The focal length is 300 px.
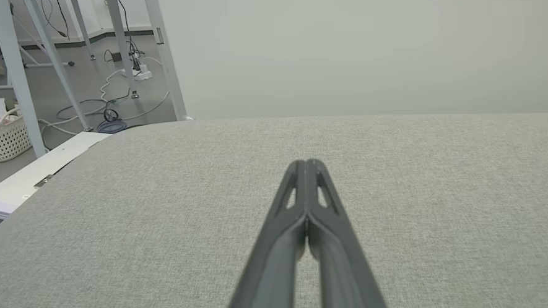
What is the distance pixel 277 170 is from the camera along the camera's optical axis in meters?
0.341

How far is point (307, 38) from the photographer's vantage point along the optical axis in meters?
0.634

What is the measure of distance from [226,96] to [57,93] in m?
1.621

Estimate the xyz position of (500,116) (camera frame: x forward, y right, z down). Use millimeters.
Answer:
(429, 342, -57)

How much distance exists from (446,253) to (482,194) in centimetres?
8.8

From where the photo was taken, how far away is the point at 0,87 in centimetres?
186.3

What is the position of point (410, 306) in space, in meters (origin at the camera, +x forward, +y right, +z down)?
(0.202, 0.095, 0.106)

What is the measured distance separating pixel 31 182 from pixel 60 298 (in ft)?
2.120

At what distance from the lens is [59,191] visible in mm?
371

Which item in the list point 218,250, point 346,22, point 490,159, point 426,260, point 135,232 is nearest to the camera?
point 426,260

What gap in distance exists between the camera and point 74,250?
0.919ft

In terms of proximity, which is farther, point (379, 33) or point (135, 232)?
point (379, 33)

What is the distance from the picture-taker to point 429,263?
0.736 feet

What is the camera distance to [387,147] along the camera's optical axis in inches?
14.22

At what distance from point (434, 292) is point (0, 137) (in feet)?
4.695

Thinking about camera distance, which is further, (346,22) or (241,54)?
(241,54)

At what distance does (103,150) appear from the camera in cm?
45.1

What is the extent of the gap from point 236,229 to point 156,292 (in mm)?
79

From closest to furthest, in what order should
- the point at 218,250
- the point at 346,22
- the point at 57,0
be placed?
1. the point at 218,250
2. the point at 346,22
3. the point at 57,0

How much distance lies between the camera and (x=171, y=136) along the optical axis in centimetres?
45.1

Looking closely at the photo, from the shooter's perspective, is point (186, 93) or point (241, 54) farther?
point (186, 93)

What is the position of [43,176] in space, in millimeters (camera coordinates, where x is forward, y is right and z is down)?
(750, -556, 54)

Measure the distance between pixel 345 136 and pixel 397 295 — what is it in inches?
8.76
